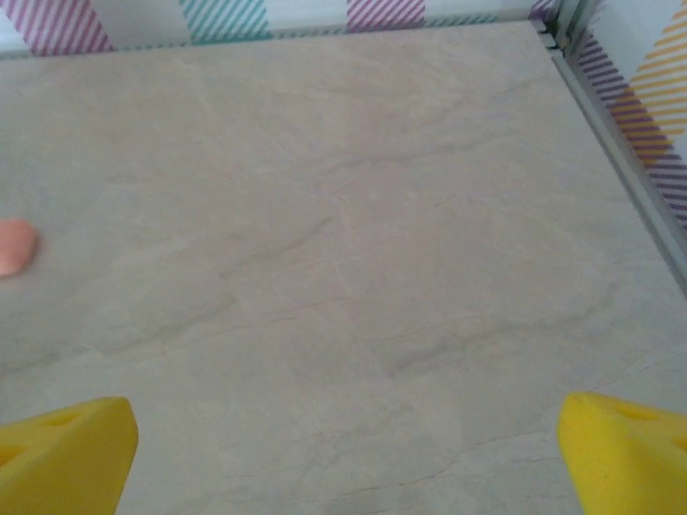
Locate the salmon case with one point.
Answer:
(15, 247)

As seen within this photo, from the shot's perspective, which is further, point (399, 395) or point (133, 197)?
point (133, 197)

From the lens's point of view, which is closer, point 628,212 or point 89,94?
point 628,212

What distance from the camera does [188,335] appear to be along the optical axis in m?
0.283

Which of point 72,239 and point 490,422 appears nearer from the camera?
point 490,422

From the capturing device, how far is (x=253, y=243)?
0.320 metres

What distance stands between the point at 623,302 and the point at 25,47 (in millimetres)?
622

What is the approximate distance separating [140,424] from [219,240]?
13.6cm

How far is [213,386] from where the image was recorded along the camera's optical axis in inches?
10.43

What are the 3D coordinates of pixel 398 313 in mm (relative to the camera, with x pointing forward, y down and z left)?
(288, 37, -41)

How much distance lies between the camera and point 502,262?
0.307 meters

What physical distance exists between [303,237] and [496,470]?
0.198m

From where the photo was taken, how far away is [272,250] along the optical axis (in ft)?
1.037

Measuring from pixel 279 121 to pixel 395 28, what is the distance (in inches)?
8.26

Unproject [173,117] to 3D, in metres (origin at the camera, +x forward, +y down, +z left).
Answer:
(0.393, -0.133, 0.155)

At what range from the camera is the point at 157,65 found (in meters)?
0.435

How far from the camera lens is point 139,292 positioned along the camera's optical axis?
30.0 cm

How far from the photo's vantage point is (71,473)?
7.4 cm
